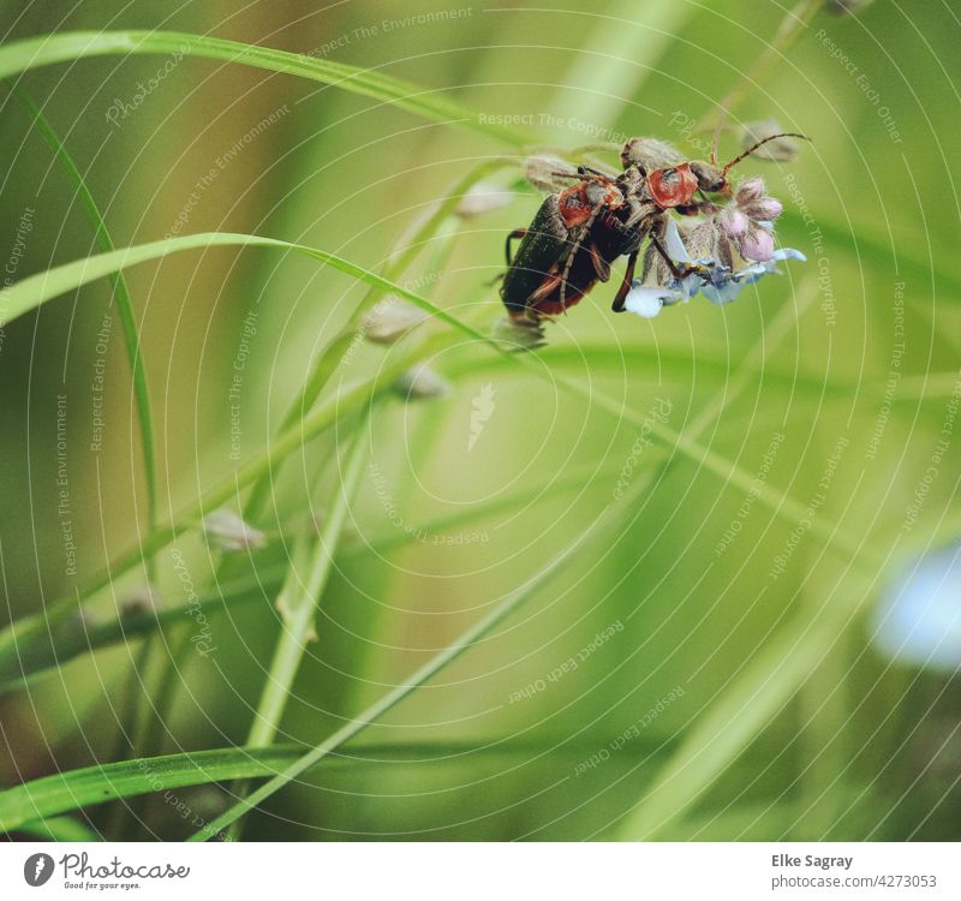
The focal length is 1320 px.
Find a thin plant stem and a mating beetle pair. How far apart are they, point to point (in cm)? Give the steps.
Thin plant stem: pixel (304, 600), depth ≈ 8.9 cm
Mating beetle pair: pixel (607, 226), depth ≈ 8.3 cm
Difference in the image plane ≈ 3.1 cm
Depth difference = 8.9 − 8.3 = 0.6 cm
Distance = √(difference in the image plane² + depth difference²) = √(3.1² + 0.6²) = 3.2 cm
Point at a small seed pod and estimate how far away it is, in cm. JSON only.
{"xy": [392, 320], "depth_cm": 8.2}
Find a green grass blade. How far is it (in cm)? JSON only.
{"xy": [418, 676], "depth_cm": 9.1}
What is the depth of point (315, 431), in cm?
8.9
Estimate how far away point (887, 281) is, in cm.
9.9
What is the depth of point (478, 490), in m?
0.096
